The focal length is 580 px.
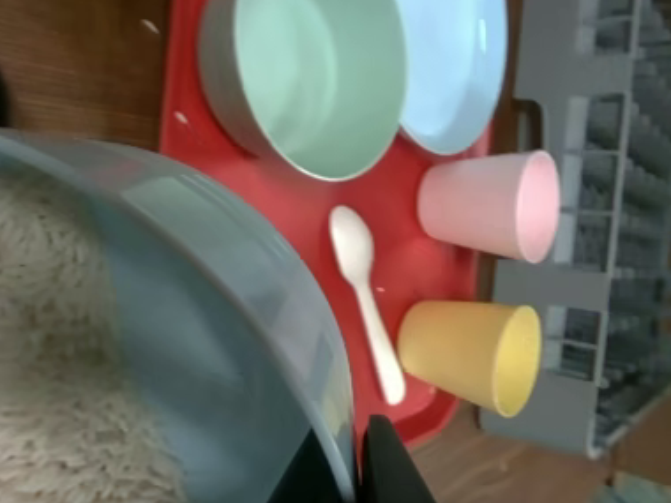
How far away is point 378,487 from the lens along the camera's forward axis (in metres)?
0.07

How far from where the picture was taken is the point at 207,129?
10.86 inches

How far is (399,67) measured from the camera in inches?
12.24

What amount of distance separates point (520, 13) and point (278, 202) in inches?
13.77

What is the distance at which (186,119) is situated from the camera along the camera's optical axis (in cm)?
26.5

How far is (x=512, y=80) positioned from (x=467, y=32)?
0.10 meters

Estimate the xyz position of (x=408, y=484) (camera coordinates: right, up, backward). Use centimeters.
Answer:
(0.9, -2.8, -6.9)

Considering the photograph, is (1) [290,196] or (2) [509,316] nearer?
(1) [290,196]

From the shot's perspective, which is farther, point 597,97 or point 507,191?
point 597,97

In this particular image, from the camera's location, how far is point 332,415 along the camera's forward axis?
0.253 feet

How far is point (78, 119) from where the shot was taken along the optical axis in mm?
231

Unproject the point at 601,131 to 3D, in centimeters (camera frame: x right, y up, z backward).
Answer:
(23.3, 10.5, -49.0)

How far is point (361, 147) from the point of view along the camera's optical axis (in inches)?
12.13

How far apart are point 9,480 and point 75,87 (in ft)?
0.53

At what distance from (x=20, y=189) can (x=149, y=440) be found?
0.06 m

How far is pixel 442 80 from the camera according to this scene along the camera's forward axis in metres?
0.42

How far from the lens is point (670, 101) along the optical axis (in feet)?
2.09

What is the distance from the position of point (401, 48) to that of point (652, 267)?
1.843 feet

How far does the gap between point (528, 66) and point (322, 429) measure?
52.5cm

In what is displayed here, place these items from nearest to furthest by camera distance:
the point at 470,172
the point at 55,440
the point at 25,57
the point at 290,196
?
the point at 55,440
the point at 25,57
the point at 290,196
the point at 470,172

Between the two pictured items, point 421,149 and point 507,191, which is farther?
point 421,149

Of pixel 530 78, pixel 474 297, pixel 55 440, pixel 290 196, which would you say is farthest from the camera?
pixel 530 78

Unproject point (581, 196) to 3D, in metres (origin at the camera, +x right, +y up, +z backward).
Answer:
(0.217, 0.048, -0.494)
